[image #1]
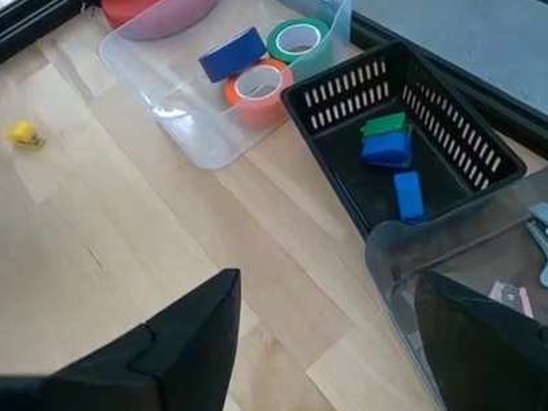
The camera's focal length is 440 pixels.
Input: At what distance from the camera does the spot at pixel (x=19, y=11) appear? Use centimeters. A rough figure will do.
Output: 57 centimeters
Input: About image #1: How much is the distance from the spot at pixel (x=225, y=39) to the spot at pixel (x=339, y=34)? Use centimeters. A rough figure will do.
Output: 15 centimeters
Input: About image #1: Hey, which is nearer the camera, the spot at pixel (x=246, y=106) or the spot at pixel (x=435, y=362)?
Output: the spot at pixel (x=435, y=362)
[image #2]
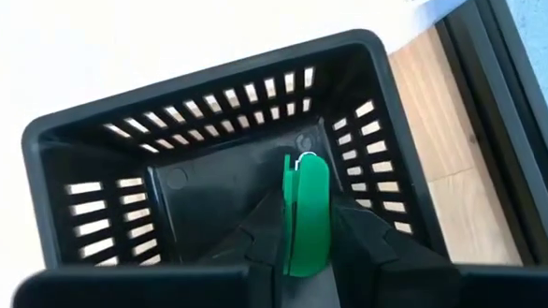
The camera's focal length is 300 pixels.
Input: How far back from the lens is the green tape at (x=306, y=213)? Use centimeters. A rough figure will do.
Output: 9 centimeters
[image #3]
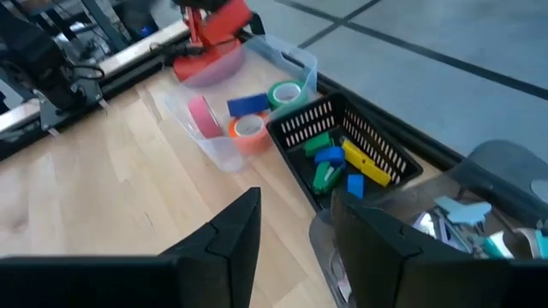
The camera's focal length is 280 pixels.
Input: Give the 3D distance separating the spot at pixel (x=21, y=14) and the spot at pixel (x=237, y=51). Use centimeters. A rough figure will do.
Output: 36 centimeters
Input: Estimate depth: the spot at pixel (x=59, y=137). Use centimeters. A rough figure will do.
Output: 54 centimeters
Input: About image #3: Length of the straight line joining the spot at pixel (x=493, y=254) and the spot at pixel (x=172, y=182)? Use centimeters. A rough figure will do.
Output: 38 centimeters
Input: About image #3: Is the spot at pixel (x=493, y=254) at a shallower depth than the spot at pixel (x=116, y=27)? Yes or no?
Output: yes
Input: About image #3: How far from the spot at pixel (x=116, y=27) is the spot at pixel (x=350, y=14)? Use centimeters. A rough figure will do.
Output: 181 centimeters
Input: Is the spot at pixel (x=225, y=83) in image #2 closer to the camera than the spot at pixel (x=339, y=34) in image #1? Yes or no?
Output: yes
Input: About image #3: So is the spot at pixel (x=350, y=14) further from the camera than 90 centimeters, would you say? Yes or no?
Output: yes
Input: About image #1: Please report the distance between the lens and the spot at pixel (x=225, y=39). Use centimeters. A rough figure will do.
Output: 48 centimeters
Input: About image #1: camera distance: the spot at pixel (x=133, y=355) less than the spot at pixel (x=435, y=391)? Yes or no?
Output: yes
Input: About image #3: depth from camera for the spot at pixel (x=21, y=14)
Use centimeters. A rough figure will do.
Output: 46 centimeters
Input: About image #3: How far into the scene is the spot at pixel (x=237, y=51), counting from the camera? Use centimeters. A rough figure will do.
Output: 53 centimeters
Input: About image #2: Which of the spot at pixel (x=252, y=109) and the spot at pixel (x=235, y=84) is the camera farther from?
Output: the spot at pixel (x=252, y=109)
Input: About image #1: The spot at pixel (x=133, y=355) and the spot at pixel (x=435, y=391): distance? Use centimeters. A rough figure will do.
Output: 25 centimeters
